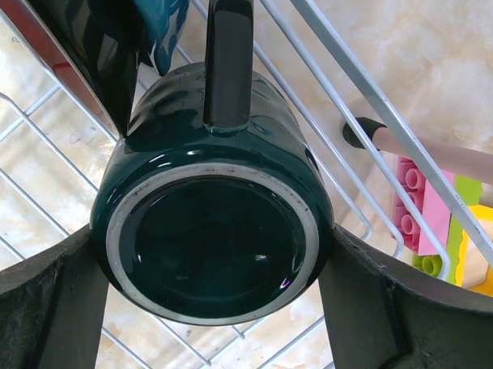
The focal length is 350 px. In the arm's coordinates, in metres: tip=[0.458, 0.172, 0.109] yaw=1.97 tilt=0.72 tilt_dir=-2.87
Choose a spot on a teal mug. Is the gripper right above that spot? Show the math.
Teal mug: at (213, 218)
Spot straight below the gripper: (217, 225)
Offset right in the picture ≈ -0.005 m
Offset up in the picture ≈ 0.014 m
Picture right, in the arm's axes = (cos(yaw), sin(yaw)) = (cos(1.97), sin(1.97)) = (-0.389, 0.921)
Picture up, in the arm's axes = (-sin(yaw), cos(yaw)) = (-0.921, -0.389)
Move = offset right × picture right + offset up × picture up = -0.005 × (-0.389, 0.921) + 0.014 × (-0.921, -0.389) = (-0.011, -0.010) m
Target = tip + move = (0.458, 0.172) + (-0.011, -0.010) = (0.447, 0.162) m
Distance to move = √((-0.011)² + (-0.010)²) = 0.015 m
Lined up (within 0.02 m)? 0.015 < 0.02, so yes
